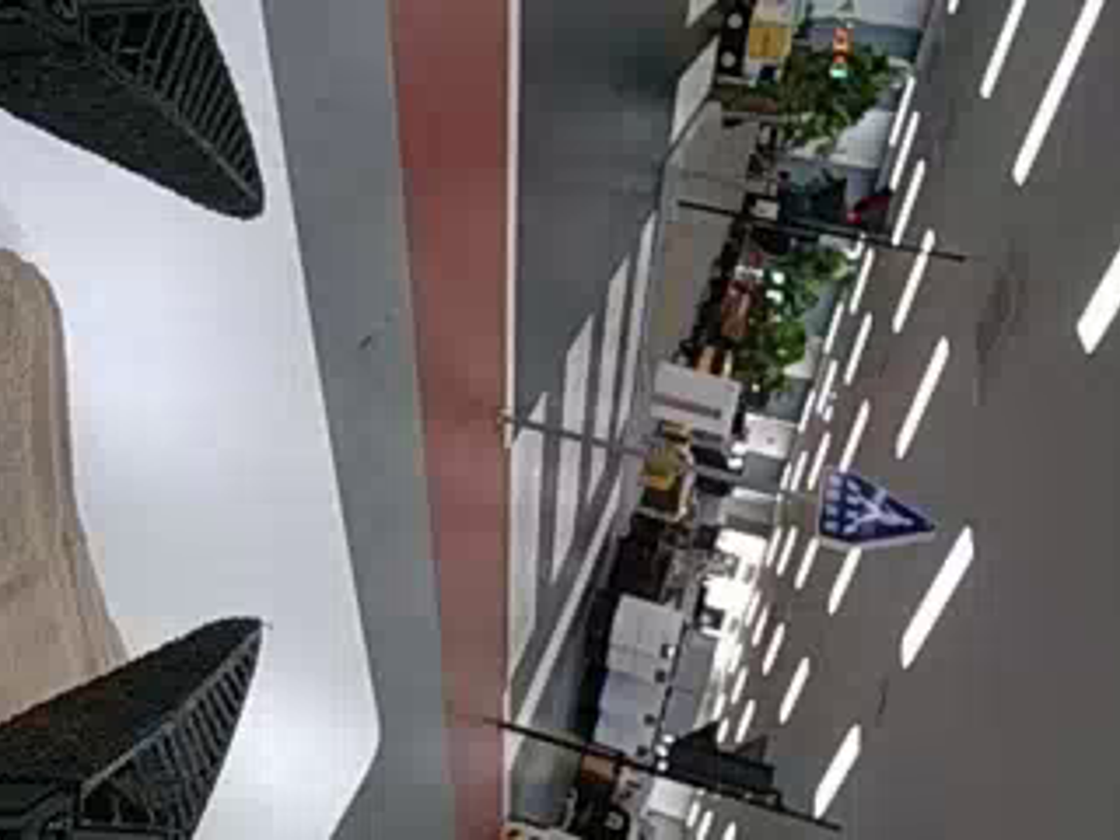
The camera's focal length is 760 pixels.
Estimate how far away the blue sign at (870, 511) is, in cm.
331.9
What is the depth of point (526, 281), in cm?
372.9
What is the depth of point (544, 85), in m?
3.317
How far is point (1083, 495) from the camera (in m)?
3.563
